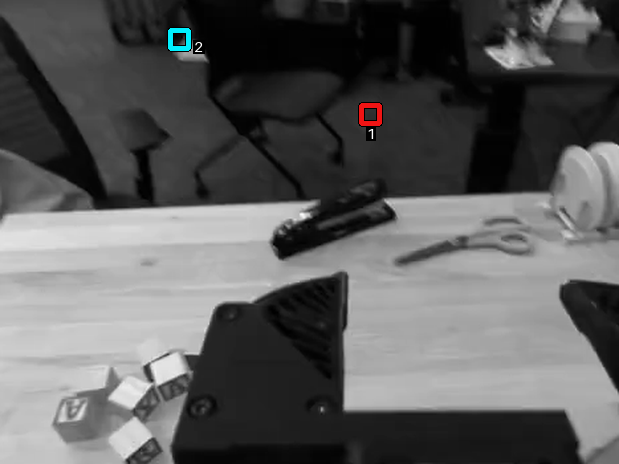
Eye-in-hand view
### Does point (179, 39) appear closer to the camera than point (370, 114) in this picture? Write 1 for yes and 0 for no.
0

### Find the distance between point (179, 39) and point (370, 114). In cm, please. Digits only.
174

